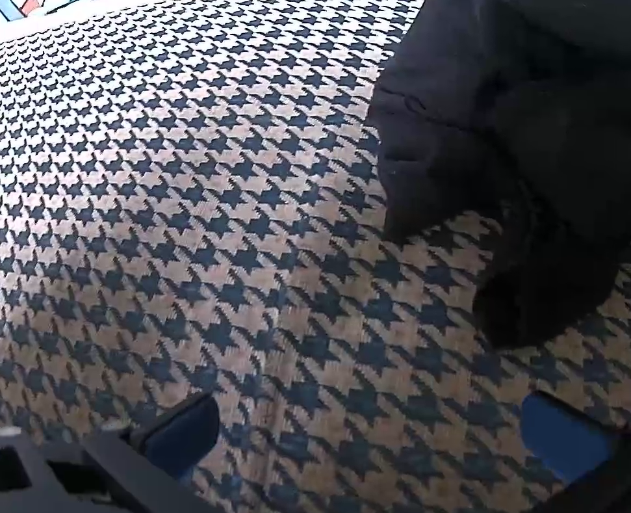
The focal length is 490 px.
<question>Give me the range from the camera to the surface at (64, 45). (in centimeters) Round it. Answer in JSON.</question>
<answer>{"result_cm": 44}</answer>
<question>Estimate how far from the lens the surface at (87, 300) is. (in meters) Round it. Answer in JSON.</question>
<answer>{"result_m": 0.22}</answer>
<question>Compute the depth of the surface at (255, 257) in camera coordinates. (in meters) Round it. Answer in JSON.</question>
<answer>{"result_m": 0.22}</answer>
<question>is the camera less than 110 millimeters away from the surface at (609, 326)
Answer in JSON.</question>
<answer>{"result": false}</answer>
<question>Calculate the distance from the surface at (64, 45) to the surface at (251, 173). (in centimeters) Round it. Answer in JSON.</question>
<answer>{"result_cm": 36}</answer>
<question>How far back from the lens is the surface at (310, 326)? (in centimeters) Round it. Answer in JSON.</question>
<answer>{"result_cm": 19}</answer>
